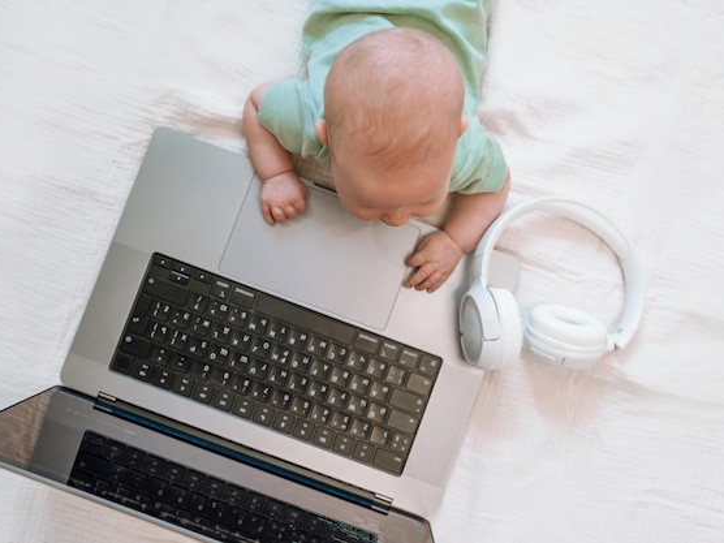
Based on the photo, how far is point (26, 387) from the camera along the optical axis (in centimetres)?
82

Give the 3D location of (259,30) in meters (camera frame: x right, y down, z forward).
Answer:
(-0.11, -0.26, 0.85)

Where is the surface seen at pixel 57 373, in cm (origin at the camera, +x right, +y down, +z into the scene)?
(-32, 11, 83)

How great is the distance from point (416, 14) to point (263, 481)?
496 millimetres

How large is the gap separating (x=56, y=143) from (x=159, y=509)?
42 centimetres

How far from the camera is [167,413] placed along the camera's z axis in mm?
769

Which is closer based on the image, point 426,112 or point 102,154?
point 426,112

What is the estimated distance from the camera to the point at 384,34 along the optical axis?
672mm

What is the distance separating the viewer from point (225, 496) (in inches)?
26.8

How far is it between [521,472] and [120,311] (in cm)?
45

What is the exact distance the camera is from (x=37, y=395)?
2.46 ft

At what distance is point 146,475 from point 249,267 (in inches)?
8.8

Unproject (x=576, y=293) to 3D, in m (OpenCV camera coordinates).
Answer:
(0.23, 0.02, 0.85)

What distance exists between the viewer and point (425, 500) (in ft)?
2.57

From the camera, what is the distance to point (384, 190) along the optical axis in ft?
2.16

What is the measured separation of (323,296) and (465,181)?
0.60 feet

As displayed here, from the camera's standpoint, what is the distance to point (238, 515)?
0.67 m

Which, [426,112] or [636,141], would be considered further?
[636,141]

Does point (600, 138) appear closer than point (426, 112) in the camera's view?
No

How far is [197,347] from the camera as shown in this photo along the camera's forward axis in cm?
77

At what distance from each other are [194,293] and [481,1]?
432mm
